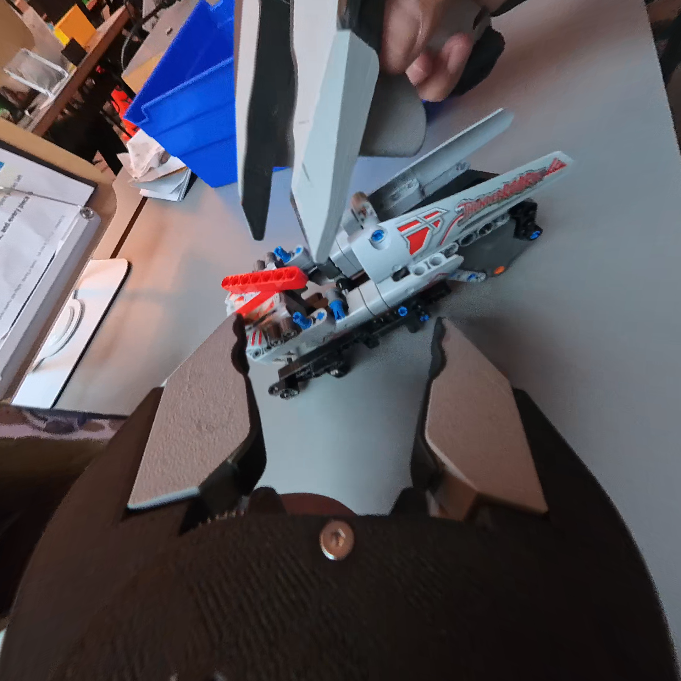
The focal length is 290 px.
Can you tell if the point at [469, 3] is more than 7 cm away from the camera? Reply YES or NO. YES.
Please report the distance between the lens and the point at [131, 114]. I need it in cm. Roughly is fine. About 29 cm.
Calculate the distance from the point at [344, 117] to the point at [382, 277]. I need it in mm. About 57 mm.
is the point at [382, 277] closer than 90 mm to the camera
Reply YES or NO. NO.
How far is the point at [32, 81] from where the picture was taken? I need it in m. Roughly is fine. About 1.23 m.
